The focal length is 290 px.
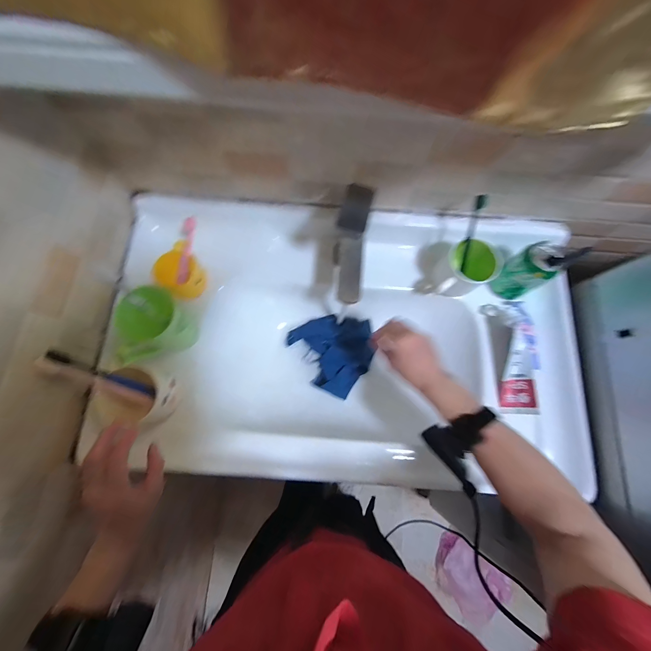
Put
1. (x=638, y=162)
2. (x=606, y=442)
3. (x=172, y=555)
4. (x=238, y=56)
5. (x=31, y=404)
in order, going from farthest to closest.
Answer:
(x=172, y=555) > (x=606, y=442) > (x=638, y=162) > (x=31, y=404) > (x=238, y=56)

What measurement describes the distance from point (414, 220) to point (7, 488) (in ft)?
2.283

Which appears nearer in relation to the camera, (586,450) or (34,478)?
(34,478)

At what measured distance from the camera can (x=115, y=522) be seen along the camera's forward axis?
0.314m

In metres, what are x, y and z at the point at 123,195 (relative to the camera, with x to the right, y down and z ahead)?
(-0.343, -0.221, 0.494)

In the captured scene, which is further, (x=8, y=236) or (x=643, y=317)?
(x=643, y=317)

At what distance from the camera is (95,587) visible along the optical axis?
0.312m

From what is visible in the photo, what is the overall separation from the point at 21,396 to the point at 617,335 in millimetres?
827

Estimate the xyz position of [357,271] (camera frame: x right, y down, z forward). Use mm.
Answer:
(52, -88, 473)

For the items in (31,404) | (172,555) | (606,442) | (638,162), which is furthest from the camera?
(172,555)

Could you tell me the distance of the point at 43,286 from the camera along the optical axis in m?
0.369

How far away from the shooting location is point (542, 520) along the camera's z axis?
288mm

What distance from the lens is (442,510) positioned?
3.446 feet

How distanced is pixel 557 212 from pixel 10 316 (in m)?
0.791

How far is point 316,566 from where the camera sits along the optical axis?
284 millimetres

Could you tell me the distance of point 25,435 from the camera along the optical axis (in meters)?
0.361

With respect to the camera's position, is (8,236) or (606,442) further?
(606,442)

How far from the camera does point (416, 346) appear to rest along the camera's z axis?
0.411 metres

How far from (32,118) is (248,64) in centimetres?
34.4

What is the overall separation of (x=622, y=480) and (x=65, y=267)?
83.9 cm

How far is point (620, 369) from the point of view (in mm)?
440

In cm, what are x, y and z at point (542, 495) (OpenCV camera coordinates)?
(22.3, 17.5, 29.9)

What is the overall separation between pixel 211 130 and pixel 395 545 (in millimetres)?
1460
